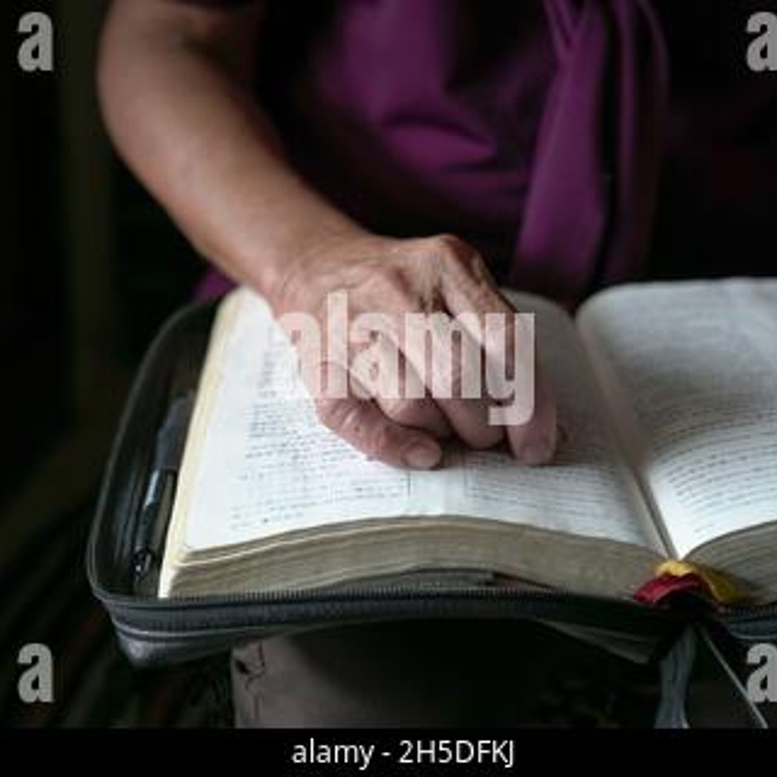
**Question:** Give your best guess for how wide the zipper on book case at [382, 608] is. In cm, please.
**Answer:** about 0.7 cm

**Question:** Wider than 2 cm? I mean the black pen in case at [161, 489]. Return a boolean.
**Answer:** false

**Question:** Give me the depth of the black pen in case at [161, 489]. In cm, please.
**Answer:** about 64.8 cm

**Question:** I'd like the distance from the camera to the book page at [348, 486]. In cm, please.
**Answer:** about 59.5 cm

